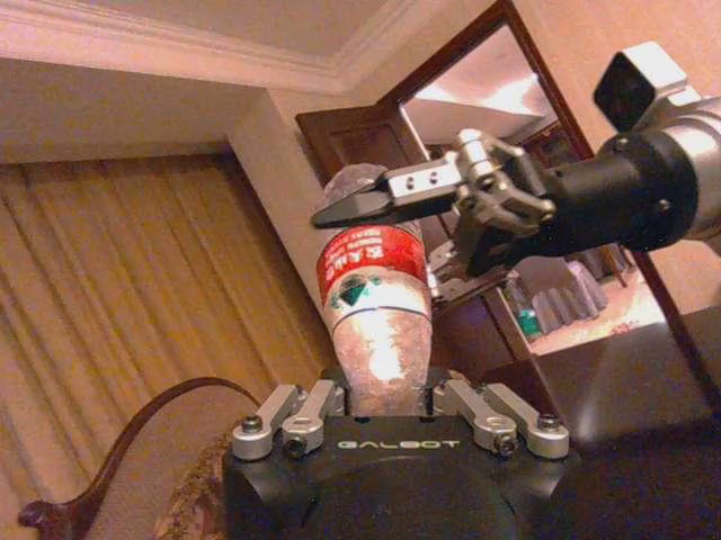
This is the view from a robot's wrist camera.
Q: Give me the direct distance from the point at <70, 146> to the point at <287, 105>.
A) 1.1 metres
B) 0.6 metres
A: A
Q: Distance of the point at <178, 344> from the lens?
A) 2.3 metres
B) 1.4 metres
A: A
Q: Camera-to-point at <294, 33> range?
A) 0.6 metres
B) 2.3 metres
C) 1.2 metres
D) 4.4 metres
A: B
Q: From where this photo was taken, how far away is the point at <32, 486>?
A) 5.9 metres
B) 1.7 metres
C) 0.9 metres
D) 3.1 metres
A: B
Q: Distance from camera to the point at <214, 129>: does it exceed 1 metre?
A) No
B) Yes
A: B
